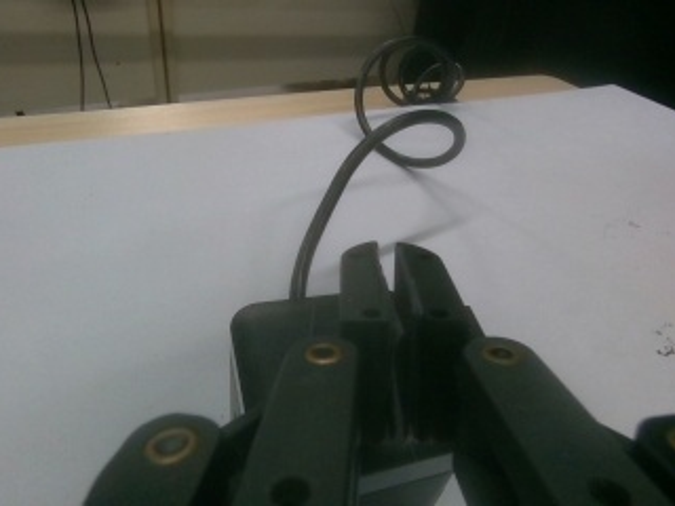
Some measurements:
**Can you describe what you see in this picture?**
Dark gripper fingers are in front of a black box-like object with a coiled dark cable, on a white surface with a light wooden edge behind it.

**distance from camera to the point at 469,112 (cm)? A rough figure will do. Number only.**
46

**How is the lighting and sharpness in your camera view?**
Dim and slightly soft

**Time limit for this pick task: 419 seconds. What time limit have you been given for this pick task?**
419 seconds

**The point at 275,325 — depth (cm)? A rough figure will do. Number only.**
13

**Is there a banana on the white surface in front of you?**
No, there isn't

